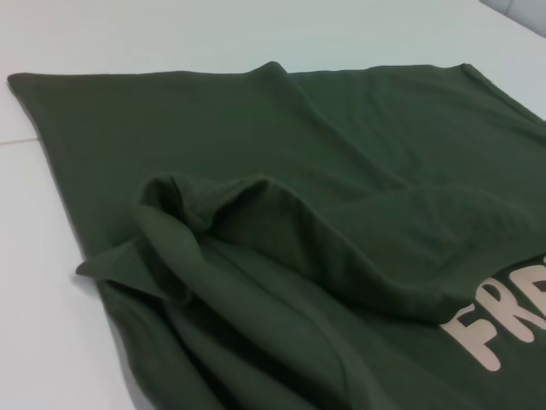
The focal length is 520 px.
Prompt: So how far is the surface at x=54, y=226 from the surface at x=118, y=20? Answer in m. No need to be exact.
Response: 0.30

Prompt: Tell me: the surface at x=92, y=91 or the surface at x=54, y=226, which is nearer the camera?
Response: surface at x=54, y=226

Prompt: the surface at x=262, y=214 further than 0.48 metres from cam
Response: No.

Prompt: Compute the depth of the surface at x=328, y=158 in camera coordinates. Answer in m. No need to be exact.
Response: 0.41

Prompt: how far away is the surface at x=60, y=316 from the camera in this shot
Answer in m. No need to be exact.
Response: 0.25

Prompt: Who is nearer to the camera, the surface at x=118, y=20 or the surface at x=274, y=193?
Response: surface at x=274, y=193

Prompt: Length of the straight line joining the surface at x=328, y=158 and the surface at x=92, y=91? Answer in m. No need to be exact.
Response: 0.19

